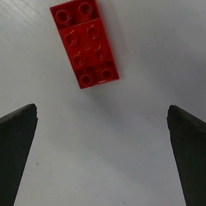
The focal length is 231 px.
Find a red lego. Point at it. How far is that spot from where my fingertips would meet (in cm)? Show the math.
Where the fingertips would meet: at (101, 109), depth ≈ 14.9 cm
Red lego: at (85, 40), depth ≈ 16.2 cm
Ahead = object depth - fingertip depth = 16.2 - 14.9 = 1.3 cm
Right of the fingertips ≈ -1.2 cm
Down from the fingertips ≈ -4.7 cm
Distance = √(ahead² + right² + down²) = √(1.3² + (-1.2)² + (-4.7)²) = 5.0 cm
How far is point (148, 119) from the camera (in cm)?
20.9
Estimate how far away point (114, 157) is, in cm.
22.9
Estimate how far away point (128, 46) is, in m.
0.182
